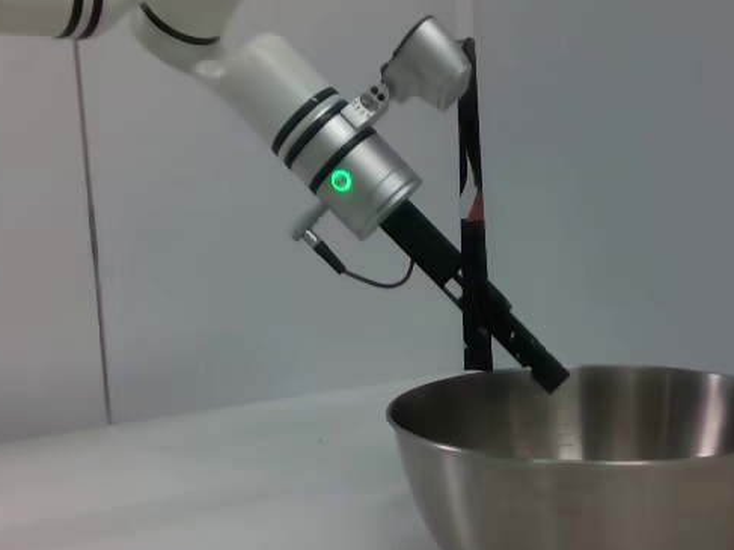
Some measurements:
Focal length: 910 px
distance from camera to the spot at pixel (29, 119) ... 33 inches
depth of the bowl at (615, 513) ... 15 inches
nearest to cam (the spot at pixel (458, 201)|the spot at pixel (24, 397)) ... the spot at pixel (24, 397)
measured depth of the dark upright bar at (475, 196) ... 41 inches
the spot at pixel (469, 124) range from camera ... 42 inches
